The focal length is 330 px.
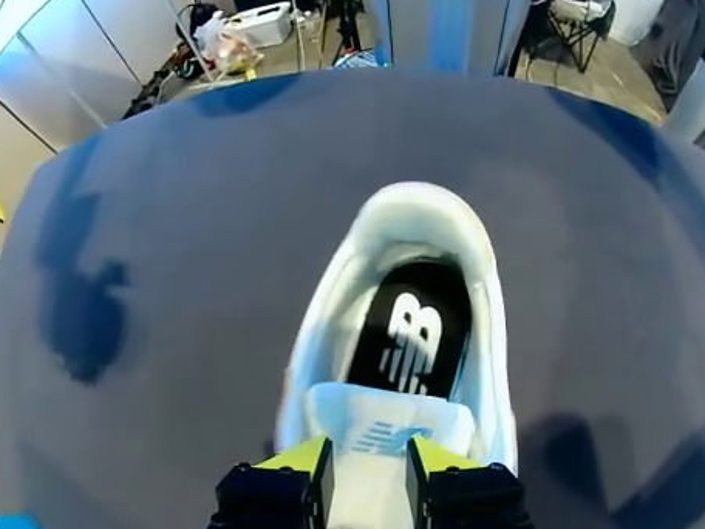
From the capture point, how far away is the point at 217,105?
0.345 m

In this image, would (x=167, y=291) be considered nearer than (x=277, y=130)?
Yes

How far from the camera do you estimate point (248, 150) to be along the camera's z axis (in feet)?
0.985

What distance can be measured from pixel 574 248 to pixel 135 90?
261.4 centimetres

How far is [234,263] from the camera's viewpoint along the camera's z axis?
253 millimetres

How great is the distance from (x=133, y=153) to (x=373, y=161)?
0.325m

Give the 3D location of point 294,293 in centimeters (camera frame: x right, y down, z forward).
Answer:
(-4.2, 2.0, 23.5)

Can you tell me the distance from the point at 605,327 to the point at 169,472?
1.191ft

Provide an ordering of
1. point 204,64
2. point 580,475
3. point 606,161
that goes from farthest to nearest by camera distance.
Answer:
point 204,64 > point 606,161 > point 580,475

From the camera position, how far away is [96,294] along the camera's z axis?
10.74 inches

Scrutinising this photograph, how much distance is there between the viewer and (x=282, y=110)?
0.317 metres

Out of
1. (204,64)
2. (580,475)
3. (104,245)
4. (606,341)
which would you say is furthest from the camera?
(204,64)

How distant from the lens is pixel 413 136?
0.904 ft

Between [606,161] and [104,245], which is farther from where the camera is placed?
[104,245]

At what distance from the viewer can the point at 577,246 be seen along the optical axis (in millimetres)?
215

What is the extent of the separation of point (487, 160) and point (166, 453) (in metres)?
0.365

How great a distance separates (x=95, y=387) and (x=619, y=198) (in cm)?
53.6

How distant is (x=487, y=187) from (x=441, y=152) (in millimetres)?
51

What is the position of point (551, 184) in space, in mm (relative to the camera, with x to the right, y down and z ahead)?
(168, -75, 239)

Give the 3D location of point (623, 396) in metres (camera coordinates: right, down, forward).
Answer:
(0.201, 0.090, 0.165)

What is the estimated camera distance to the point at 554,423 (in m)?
0.170

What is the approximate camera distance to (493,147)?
26.1 centimetres

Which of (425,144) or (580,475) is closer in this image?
(580,475)
